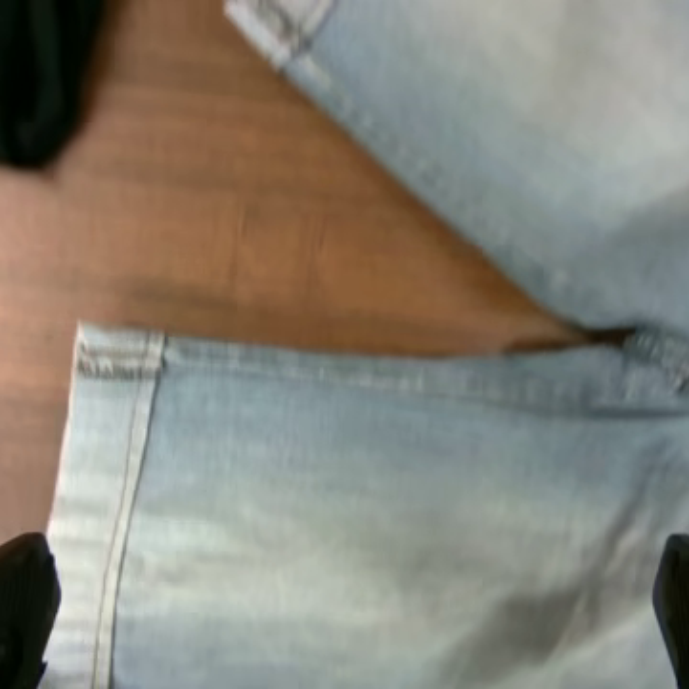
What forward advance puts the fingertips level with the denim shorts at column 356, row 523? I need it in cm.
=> Close to 16.6 centimetres.
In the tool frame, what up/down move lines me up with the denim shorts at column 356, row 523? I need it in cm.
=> You'd move 14.1 centimetres down.
